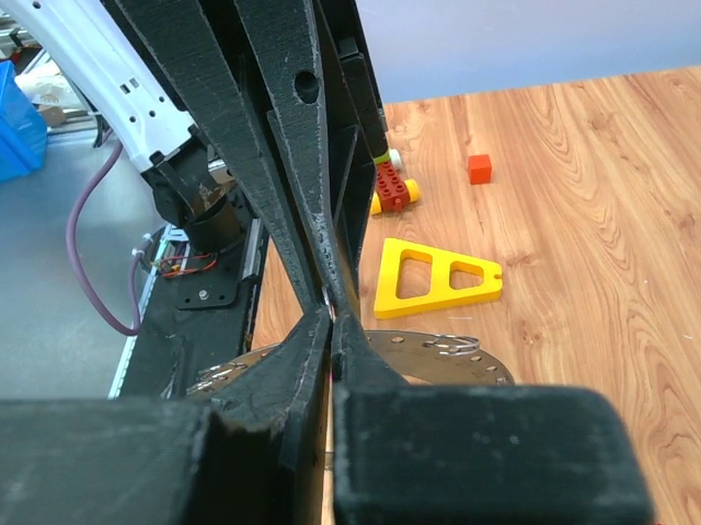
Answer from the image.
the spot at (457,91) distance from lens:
741 millimeters
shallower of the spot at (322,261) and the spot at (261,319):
the spot at (322,261)
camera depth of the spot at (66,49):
396 millimeters
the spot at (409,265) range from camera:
514 millimeters
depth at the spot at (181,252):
578 millimeters
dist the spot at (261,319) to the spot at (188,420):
476 millimeters
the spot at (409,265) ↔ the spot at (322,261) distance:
372 millimeters
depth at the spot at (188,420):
35 millimeters
